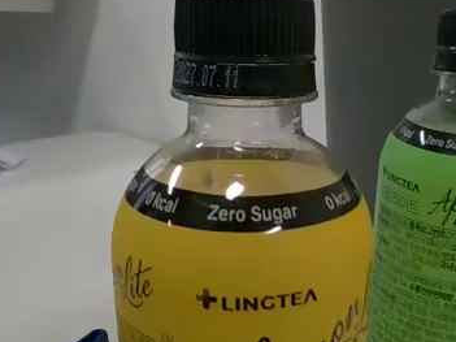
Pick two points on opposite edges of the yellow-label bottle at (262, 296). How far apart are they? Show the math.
Actual size: about 5.7 cm
Edges: (114, 296), (367, 296)
Size in the image = 367 - 114 = 253 px
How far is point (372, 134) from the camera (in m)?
0.337
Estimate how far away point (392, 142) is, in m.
0.187
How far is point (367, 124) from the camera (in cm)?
33.9
